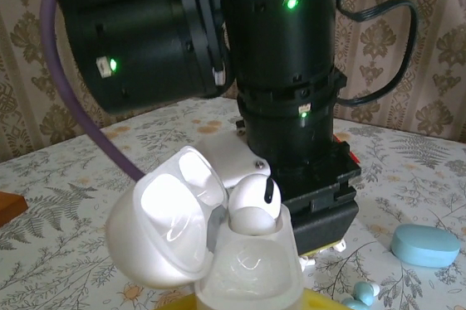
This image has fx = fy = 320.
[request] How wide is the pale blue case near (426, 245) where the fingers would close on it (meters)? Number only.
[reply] 0.041
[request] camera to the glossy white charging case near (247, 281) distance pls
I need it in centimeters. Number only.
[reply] 6.1
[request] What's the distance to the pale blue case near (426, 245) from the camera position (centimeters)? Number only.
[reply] 29.9
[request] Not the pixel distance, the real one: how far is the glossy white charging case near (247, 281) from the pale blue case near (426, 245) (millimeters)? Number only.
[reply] 294
